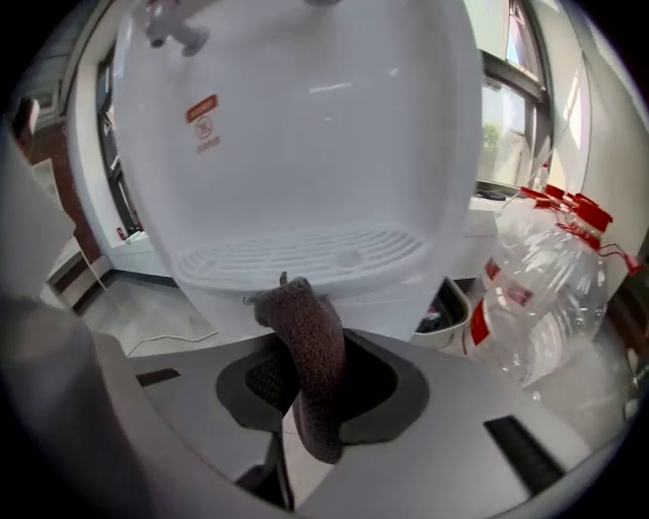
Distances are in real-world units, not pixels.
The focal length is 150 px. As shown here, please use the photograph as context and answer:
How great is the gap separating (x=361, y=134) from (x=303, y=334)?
126 millimetres

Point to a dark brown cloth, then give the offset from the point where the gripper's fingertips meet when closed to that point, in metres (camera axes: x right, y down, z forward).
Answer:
(313, 366), offset (0.001, 0.002, -0.039)

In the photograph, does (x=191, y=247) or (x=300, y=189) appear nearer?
(x=300, y=189)

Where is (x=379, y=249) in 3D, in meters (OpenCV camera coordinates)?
(0.037, -0.004, 0.103)

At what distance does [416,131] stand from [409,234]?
7.8cm

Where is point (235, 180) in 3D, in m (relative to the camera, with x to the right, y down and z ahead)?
(-0.073, -0.061, 0.107)

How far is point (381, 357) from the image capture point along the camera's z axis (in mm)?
61

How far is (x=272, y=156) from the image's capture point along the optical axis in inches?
3.86

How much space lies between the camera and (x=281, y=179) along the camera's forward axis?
0.351 feet

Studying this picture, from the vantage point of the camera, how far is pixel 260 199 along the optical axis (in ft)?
0.378

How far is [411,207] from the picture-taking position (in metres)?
0.109

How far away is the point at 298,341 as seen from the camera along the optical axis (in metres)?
0.067

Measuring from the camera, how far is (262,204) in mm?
117

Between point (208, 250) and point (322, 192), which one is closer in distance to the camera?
point (322, 192)

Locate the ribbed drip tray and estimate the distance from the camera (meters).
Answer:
[300,253], 0.113 meters

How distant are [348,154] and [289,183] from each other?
0.048 meters

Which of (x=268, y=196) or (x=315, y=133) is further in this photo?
(x=268, y=196)

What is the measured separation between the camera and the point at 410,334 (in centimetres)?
16.6

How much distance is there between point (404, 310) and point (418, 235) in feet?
0.256
